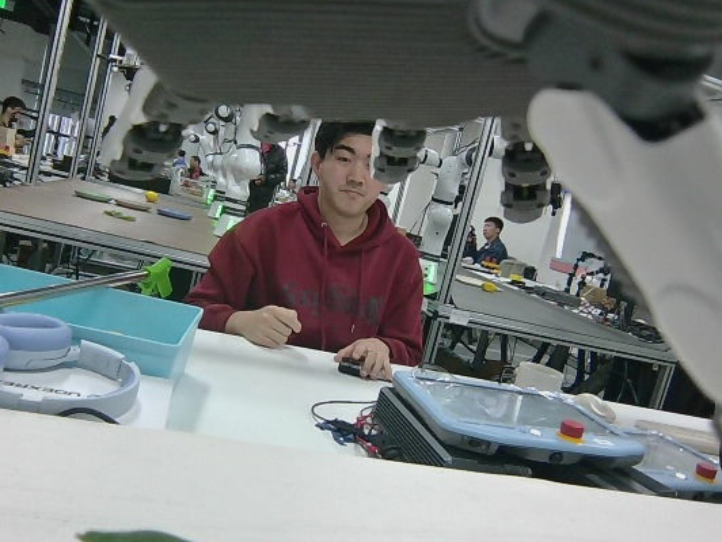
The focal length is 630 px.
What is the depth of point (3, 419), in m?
0.516
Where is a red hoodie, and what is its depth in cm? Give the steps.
Pixel: (350, 291)
Opposite edges: (213, 250), (421, 287)
Size in pixels = √((421 - 213)² + (287 - 250)²) = 211 px
True size ≈ 51.3 cm
Depth = focal length × true size / size in pixels = 630 × 51.3 / 211 = 153.2 cm
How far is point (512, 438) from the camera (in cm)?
74.8
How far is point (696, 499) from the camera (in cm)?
90.2
